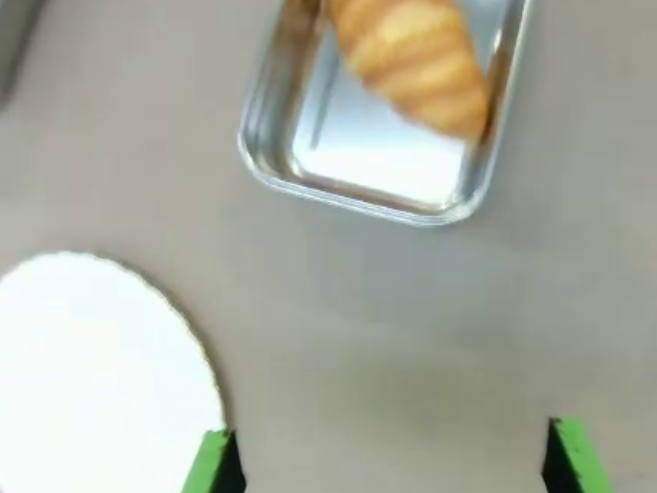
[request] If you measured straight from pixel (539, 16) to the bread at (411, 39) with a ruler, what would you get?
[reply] Just about 98 millimetres.
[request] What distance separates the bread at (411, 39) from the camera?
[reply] Roughly 268 millimetres.
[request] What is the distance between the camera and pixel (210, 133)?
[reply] 337 millimetres.
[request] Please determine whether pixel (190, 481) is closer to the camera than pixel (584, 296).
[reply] Yes.
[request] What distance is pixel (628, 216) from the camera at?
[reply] 291 millimetres.
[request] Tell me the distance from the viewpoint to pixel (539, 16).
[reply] Approximately 301 millimetres.
